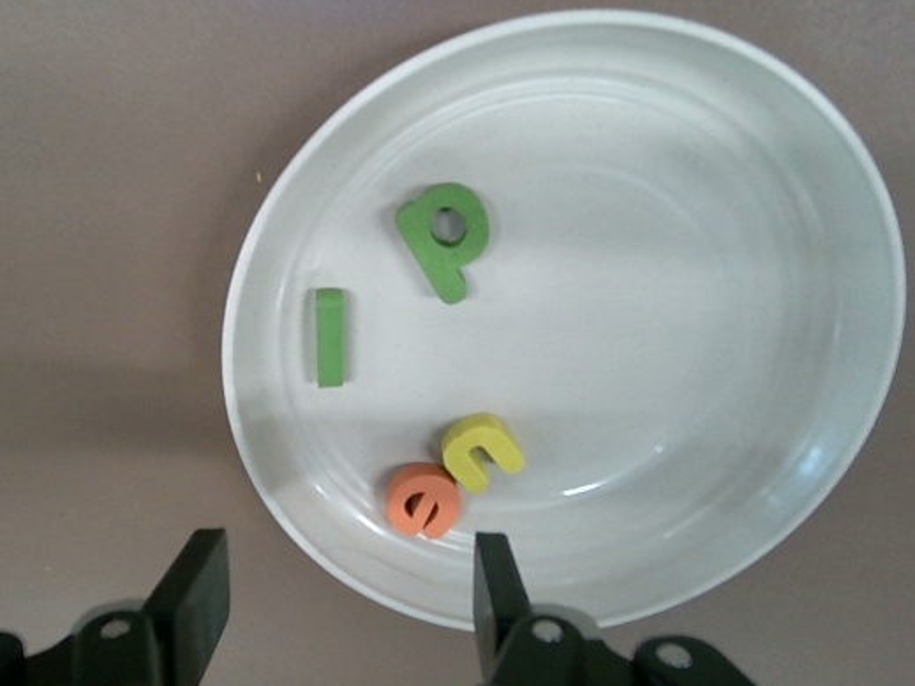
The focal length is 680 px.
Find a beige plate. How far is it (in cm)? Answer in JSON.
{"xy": [714, 157], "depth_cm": 19.4}
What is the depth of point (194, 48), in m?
0.190
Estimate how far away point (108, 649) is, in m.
0.109
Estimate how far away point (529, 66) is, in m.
0.180
